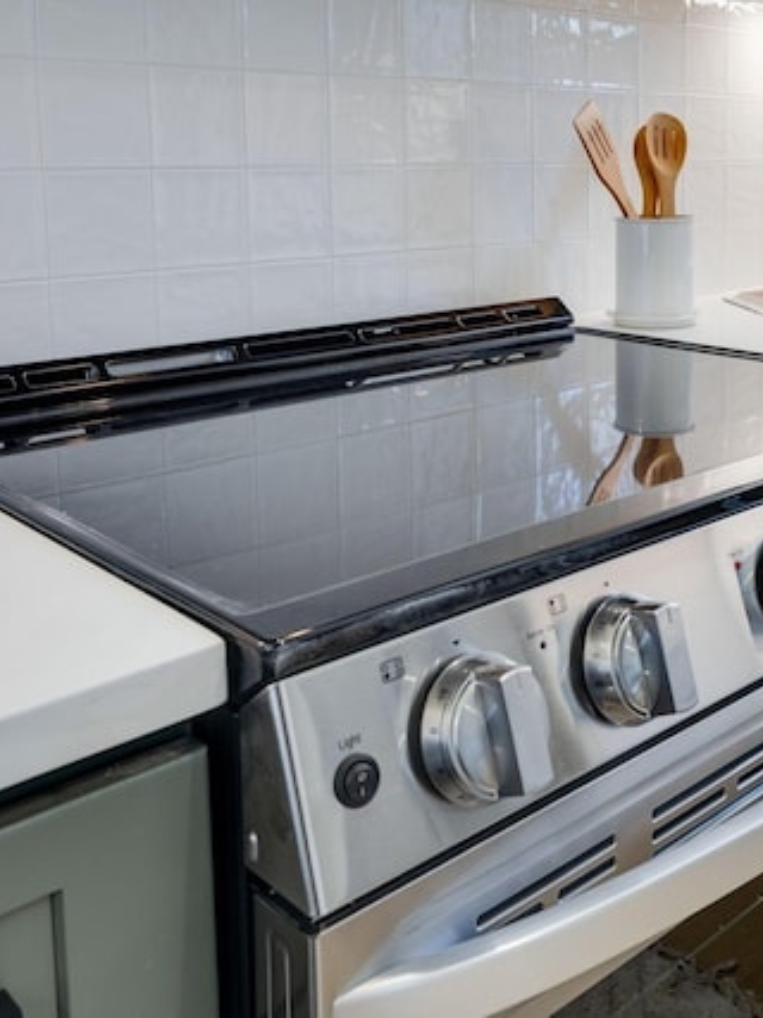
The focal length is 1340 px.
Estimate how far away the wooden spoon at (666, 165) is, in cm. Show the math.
Edges: (663, 112), (663, 218)
Physical span parallel to the image plane ≈ 12.6 cm
Span in the image = 218 − 112 = 106 px
Distance = focal length × physical span ÷ span in the image = 1340 × 12.6 ÷ 106 = 159.3 cm
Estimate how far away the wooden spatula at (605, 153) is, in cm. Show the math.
Edges: (582, 105), (630, 219)
Physical span parallel to the image plane ≈ 14.7 cm
Span in the image = √((630 − 582)² + (219 − 105)²) = 124 px
Distance = focal length × physical span ÷ span in the image = 1340 × 14.7 ÷ 124 = 158.9 cm
